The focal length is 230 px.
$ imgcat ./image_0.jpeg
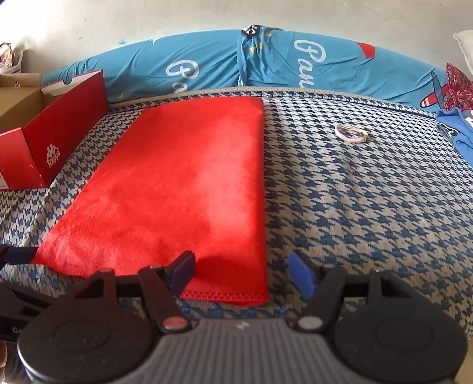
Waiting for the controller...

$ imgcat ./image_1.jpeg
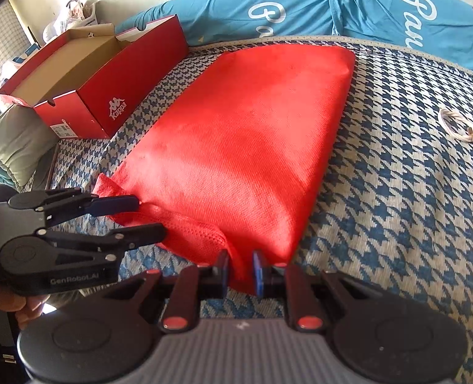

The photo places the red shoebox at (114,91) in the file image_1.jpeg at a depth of 336 millimetres.
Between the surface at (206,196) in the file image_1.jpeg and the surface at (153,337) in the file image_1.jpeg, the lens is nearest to the surface at (153,337) in the file image_1.jpeg.
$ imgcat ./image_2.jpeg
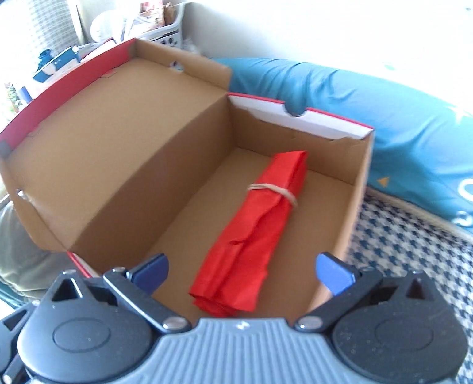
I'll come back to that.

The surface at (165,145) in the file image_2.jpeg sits 306 millimetres from the camera.
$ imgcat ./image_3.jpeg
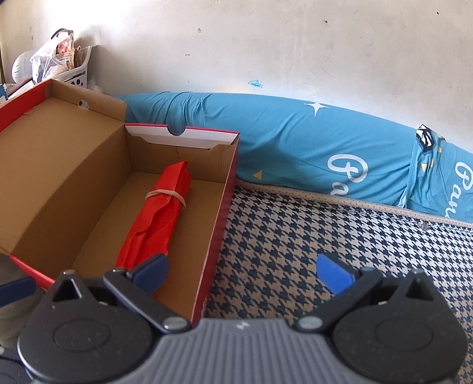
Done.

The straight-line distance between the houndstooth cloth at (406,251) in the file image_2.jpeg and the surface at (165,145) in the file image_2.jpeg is 397 millimetres.
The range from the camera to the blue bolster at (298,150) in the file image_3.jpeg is 424 millimetres.
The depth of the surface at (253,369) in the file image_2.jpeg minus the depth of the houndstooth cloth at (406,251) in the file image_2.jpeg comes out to -242 millimetres.
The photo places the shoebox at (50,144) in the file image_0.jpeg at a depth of 292 millimetres.
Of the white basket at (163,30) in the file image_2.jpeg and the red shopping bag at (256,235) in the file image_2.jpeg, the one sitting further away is the white basket.
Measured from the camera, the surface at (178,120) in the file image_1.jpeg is 293 millimetres away.
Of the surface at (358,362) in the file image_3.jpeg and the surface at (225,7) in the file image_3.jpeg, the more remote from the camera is the surface at (225,7) in the file image_3.jpeg.
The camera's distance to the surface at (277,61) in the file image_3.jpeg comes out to 422 millimetres.
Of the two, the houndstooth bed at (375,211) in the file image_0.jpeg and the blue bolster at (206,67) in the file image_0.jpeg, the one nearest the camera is the houndstooth bed.
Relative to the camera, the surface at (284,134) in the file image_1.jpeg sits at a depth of 209 millimetres.
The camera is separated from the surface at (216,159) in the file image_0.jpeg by 277 millimetres.
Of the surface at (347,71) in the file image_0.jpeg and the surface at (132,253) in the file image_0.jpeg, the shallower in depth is the surface at (132,253) in the file image_0.jpeg.
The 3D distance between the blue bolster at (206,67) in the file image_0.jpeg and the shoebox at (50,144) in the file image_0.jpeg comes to 386 millimetres.
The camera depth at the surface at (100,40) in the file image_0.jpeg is 495 millimetres.
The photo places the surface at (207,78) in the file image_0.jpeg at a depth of 504 millimetres.
